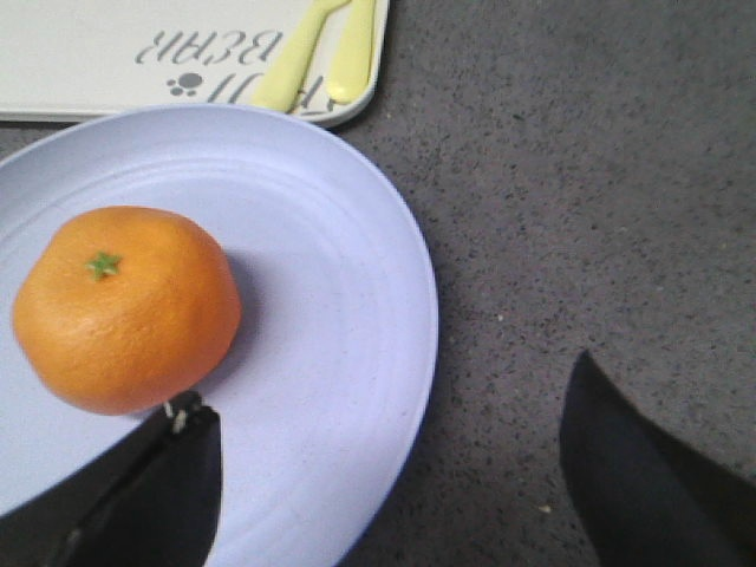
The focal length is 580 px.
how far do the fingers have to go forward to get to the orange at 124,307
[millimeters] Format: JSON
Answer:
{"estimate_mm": 66}
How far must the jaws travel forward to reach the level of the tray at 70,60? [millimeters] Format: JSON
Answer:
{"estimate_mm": 262}
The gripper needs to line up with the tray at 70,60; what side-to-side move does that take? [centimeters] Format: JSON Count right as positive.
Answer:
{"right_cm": -18.1}
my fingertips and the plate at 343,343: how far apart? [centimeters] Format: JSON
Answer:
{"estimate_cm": 11.5}
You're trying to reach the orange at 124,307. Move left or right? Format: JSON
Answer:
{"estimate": "left"}
